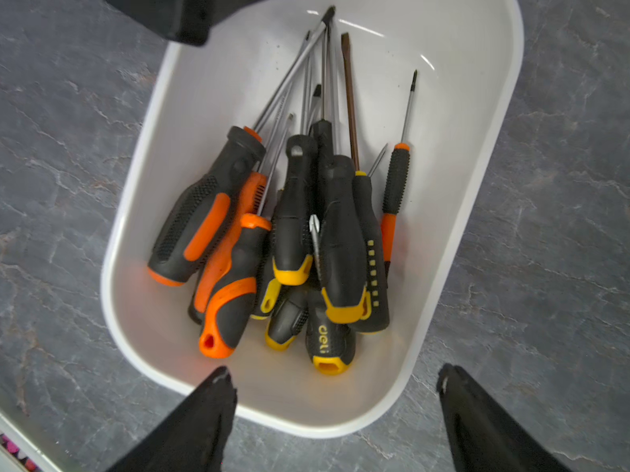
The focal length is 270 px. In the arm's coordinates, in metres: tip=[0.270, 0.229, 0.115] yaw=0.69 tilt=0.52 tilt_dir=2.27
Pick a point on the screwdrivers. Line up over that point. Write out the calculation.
Screwdrivers: at (304, 231)
Spot straight below the gripper: (336, 328)
Error right in the picture ≈ -0.019 m
Error up in the picture ≈ 0.055 m
Picture right, in the arm's axes = (cos(yaw), sin(yaw)) = (cos(0.69), sin(0.69)) = (0.771, 0.637)
Picture up, in the arm's axes = (-sin(yaw), cos(yaw)) = (-0.637, 0.771)
Move = error right × picture right + error up × picture up = -0.019 × (0.771, 0.637) + 0.055 × (-0.637, 0.771) = (-0.050, 0.030) m
New position = tip + move = (0.270, 0.229) + (-0.050, 0.030) = (0.220, 0.259) m
Distance to move = √((-0.050)² + 0.030²) = 0.058 m
Lined up before moving (within 0.02 m)? 0.058 ≥ 0.02, so no
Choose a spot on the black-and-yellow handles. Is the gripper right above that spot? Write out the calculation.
Black-and-yellow handles: at (329, 343)
Spot straight below the gripper: (336, 328)
Error right in the picture ≈ -0.003 m
Error up in the picture ≈ -0.008 m
Picture right, in the arm's axes = (cos(yaw), sin(yaw)) = (cos(0.69), sin(0.69)) = (0.771, 0.637)
Picture up, in the arm's axes = (-sin(yaw), cos(yaw)) = (-0.637, 0.771)
Move = error right × picture right + error up × picture up = -0.003 × (0.771, 0.637) + (-0.008) × (-0.637, 0.771) = (0.003, -0.008) m
New position = tip + move = (0.270, 0.229) + (0.003, -0.008) = (0.273, 0.221) m
Distance to move = √(0.003² + (-0.008)²) = 0.009 m
Lined up (within 0.02 m)? 0.009 < 0.02, so yes
